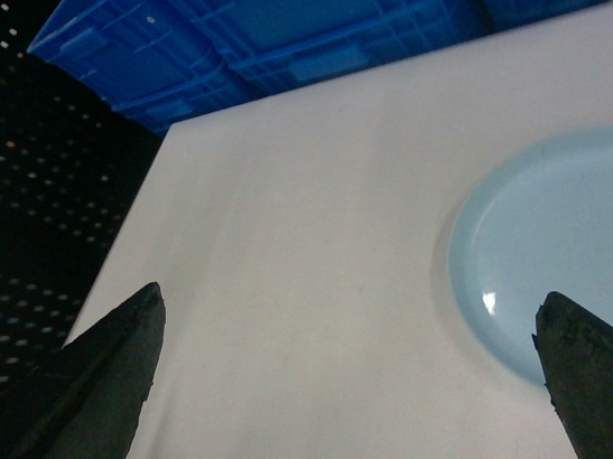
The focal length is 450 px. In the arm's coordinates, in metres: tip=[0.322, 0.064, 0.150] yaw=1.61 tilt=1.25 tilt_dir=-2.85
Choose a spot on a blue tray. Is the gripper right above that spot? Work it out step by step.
Blue tray: at (570, 246)
Where the gripper would land: (571, 444)
Gap right in the picture ≈ 0.036 m
Gap up in the picture ≈ 0.116 m
Picture right, in the arm's axes = (cos(yaw), sin(yaw)) = (cos(1.61), sin(1.61)) = (-0.039, 0.999)
Picture up, in the arm's axes = (-sin(yaw), cos(yaw)) = (-0.999, -0.039)
Move = gap right × picture right + gap up × picture up = 0.036 × (-0.039, 0.999) + 0.116 × (-0.999, -0.039) = (-0.117, 0.031) m
Target = tip + move = (0.322, 0.064) + (-0.117, 0.031) = (0.205, 0.095) m
Distance to move = √((-0.117)² + 0.031²) = 0.121 m
Lined up (within 0.02 m)? 0.121 ≥ 0.02, so no
